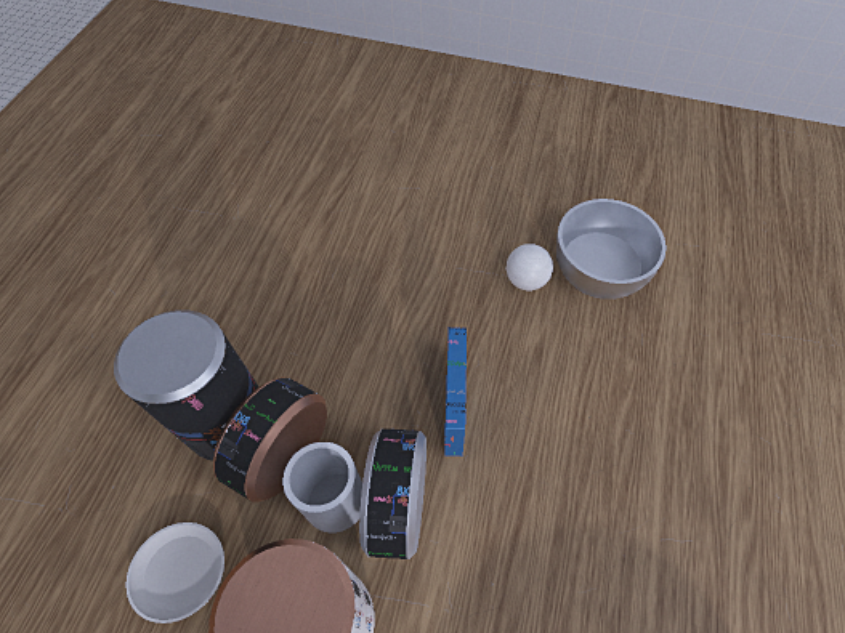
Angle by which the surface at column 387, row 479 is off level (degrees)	5°
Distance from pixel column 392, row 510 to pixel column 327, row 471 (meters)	0.10 metres
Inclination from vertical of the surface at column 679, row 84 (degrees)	0°
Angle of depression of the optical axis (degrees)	58°
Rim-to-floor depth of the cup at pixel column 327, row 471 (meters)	0.06 metres
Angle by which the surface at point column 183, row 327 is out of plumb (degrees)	90°
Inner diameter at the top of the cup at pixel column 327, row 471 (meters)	0.04 metres
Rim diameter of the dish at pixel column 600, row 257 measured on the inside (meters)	0.09 metres
